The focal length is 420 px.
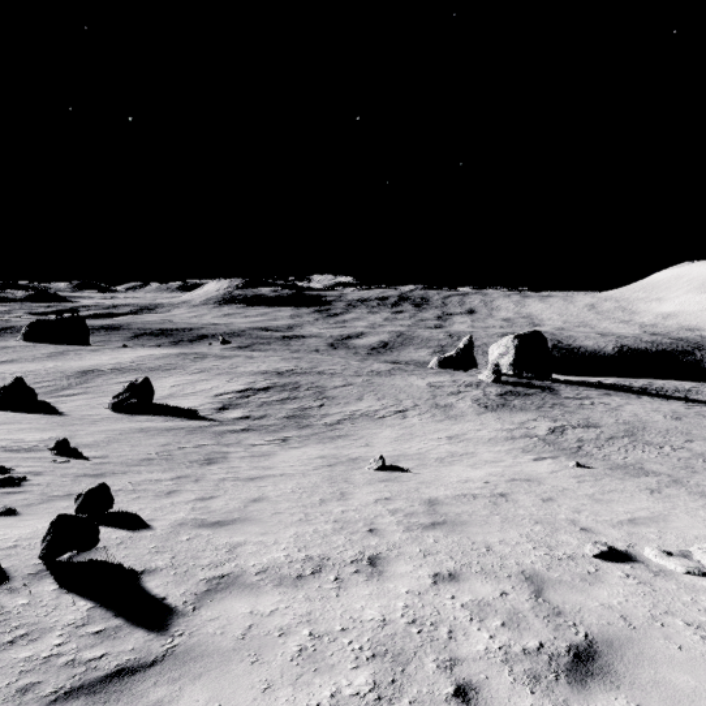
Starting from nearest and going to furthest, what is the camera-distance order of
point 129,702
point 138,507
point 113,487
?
1. point 129,702
2. point 138,507
3. point 113,487

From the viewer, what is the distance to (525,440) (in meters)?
19.9

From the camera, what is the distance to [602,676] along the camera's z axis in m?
3.58

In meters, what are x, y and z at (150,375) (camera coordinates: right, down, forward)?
(-20.44, 2.55, 41.01)

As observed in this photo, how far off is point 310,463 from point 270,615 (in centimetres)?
1051

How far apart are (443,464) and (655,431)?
14329mm

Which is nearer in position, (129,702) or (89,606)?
(129,702)

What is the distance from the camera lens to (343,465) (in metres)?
14.4

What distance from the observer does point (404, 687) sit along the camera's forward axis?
10.8 feet

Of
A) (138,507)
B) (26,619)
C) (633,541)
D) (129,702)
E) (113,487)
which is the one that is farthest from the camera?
(113,487)

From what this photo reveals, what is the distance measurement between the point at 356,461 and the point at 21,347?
8056 cm

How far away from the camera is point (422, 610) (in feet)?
15.1

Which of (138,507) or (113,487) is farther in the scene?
(113,487)

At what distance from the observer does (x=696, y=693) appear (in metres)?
3.42

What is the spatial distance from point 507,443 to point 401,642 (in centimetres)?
1673

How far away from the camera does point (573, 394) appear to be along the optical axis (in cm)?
3897

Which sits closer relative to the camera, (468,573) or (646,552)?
(468,573)

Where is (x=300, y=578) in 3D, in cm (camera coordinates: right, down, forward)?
(-70, 301, 530)

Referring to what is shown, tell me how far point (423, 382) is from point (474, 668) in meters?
37.6

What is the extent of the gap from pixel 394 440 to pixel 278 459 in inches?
258

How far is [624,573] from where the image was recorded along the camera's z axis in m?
5.95

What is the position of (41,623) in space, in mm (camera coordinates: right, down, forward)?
(-3076, 2685, 3828)

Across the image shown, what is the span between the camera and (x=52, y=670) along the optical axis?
3.22 meters
